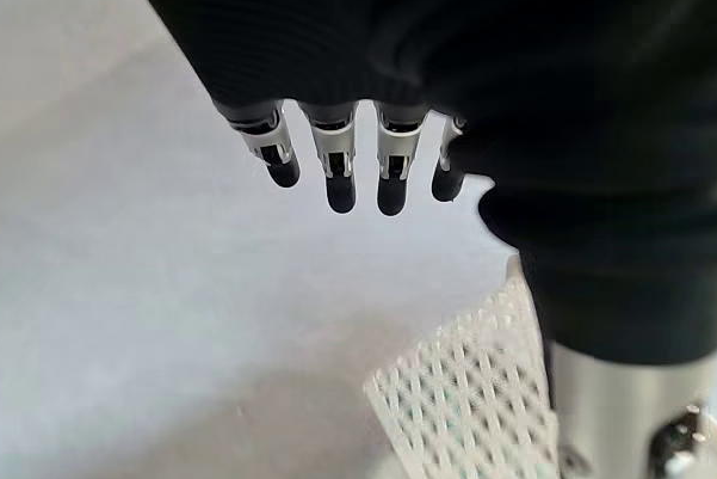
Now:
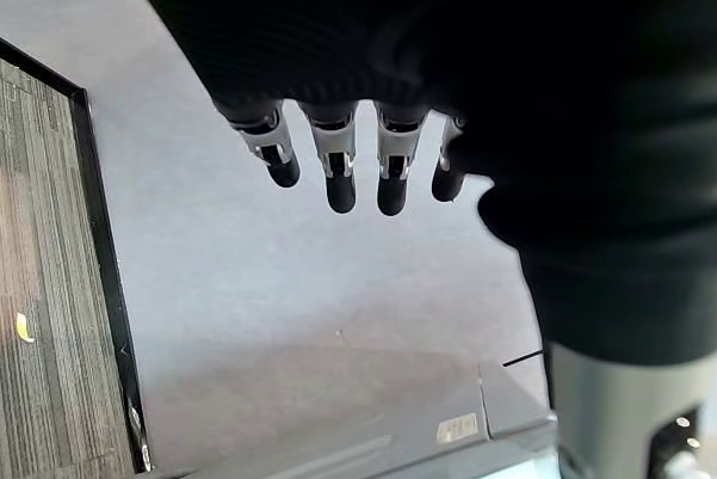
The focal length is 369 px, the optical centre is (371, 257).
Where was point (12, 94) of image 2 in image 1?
out of view
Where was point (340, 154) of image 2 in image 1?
on the gripper
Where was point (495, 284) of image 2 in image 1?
[400, 328]
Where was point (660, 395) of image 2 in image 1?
on the gripper
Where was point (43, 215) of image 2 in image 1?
out of view
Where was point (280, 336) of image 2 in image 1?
[162, 431]
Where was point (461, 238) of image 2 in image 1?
[359, 284]
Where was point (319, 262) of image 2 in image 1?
[205, 333]
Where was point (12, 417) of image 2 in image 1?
out of view
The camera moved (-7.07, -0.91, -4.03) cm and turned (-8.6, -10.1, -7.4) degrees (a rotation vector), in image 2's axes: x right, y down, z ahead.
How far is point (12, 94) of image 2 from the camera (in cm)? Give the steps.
In image 1: out of view, so can't triangulate
Estimated depth: about 83.4 cm
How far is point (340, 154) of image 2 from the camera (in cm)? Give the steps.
In image 1: it moves with the camera, so can't triangulate
Estimated depth: about 14.6 cm
